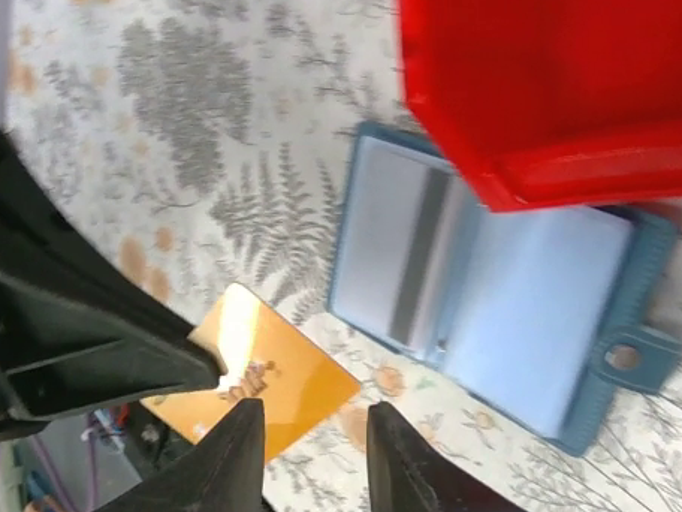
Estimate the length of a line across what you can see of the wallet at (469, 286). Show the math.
True span ≈ 16.5 cm
Endpoints: (338, 243), (681, 357)
Apparent span = √((681 − 338)² + (357 − 243)²) = 361 px
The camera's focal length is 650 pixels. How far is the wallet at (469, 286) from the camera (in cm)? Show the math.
Depth = focal length × true span / apparent span = 650 × 16.5 / 361 = 29.7 cm
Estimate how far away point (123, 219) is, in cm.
51.2
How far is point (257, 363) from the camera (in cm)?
21.9
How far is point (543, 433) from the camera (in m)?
0.271
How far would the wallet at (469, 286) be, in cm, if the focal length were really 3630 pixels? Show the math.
Depth = focal length × true span / apparent span = 3630 × 16.5 / 361 = 165.9 cm
